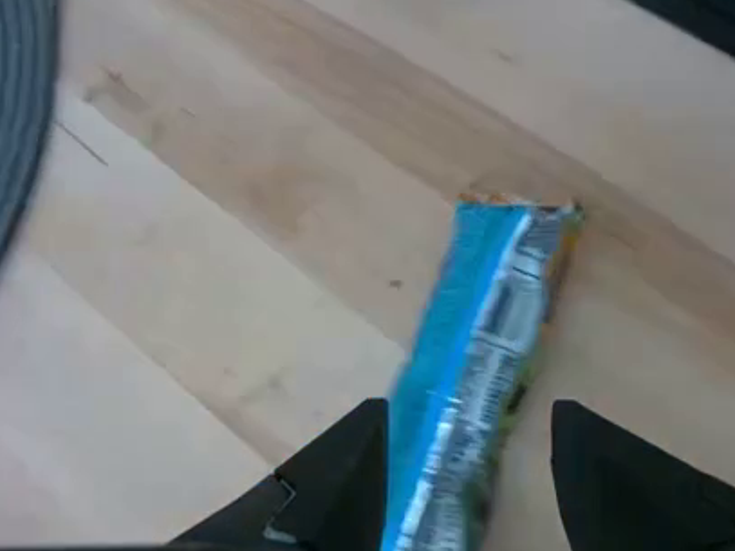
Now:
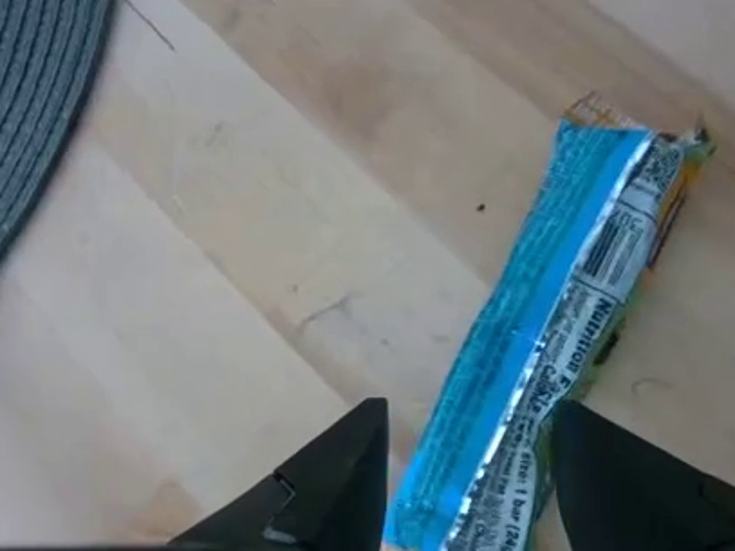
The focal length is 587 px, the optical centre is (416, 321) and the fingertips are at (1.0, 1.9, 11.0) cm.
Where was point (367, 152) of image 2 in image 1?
[290, 243]
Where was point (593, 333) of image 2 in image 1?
[501, 386]
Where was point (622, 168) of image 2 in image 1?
[509, 239]
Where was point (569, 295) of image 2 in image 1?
[475, 353]
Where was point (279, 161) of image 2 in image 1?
[208, 257]
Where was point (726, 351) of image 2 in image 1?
[623, 392]
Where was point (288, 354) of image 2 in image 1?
[225, 435]
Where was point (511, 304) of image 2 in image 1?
[426, 366]
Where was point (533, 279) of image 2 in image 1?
[443, 342]
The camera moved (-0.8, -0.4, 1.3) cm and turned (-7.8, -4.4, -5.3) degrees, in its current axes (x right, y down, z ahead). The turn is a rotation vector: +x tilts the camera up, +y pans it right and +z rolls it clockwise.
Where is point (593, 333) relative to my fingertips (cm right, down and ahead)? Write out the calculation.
Match in image 1: (501, 386)
Lens distortion: small
With the camera's turn undone = (501, 386) rotated by (7.8, 4.4, 5.3) degrees = (544, 316)
Disparity in x = 544 - 593 = -49 px
Pixels from centre = 544 - 416 = 128 px
Depth = (focal length × move right - pixels from centre × move ahead) / disparity = (587 × (-0.8) - 128 × 1.3) / (-49) = (-469.6 - 166.4) / (-49) = -636 / (-49) = 13.0 cm
Right of the camera = (x - centre x) × depth / focal length = (593 - 416) × 13.0 / 587 = 3.9 cm
Down from the camera = (y - centre y) × depth / focal length = (333 - 321) × 13.0 / 587 = 0.3 cm
From the fingertips = (right, down, depth) - fingertips = (3.9, 0.3, 13.0) - (1.0, 1.9, 11.0) = (2.9, -1.6, 2.0) cm
Between the fingers? no
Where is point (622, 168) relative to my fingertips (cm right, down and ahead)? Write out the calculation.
Match in image 1: (509, 239)
Lens distortion: small
With the camera's turn undone = (509, 239) rotated by (7.8, 4.4, 5.3) degrees = (571, 165)
Disparity in x = 571 - 622 = -51 px
Pixels from centre = 571 - 416 = 155 px
Depth = (focal length × move right - pixels from centre × move ahead) / disparity = (587 × (-0.8) - 155 × 1.3) / (-51) = (-469.6 - 201.5) / (-51) = -671.1 / (-51) = 13.2 cm
Right of the camera = (x - centre x) × depth / focal length = (622 - 416) × 13.2 / 587 = 4.6 cm
Down from the camera = (y - centre y) × depth / focal length = (168 - 321) × 13.2 / 587 = -3.4 cm
From the fingertips = (right, down, depth) - fingertips = (4.6, -3.4, 13.2) - (1.0, 1.9, 11.0) = (3.6, -5.3, 2.2) cm
Between the fingers? no
